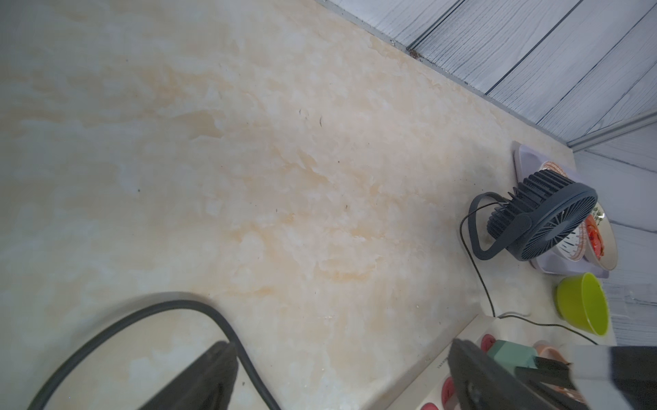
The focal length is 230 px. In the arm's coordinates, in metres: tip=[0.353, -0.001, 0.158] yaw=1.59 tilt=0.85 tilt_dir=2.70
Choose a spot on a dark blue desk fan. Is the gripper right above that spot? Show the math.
Dark blue desk fan: pixel (543, 220)
Where the gripper would land: (265, 309)
Error right in the image ≈ 0.327 m
Error up in the image ≈ 0.096 m
Image right, in the arm's axes = (cos(yaw), sin(yaw)) = (cos(1.59), sin(1.59)) = (-0.019, 1.000)
Image up, in the arm's axes = (-sin(yaw), cos(yaw)) = (-1.000, -0.019)
Move = error right × image right + error up × image up = 0.327 × (-0.019, 1.000) + 0.096 × (-1.000, -0.019) = (-0.102, 0.325) m
Target = tip + move = (0.353, -0.001) + (-0.102, 0.325) = (0.251, 0.324) m
Length of the move = √((-0.102)² + 0.325²) = 0.341 m
Lined up (within 0.02 m)? 0.341 ≥ 0.02, so no
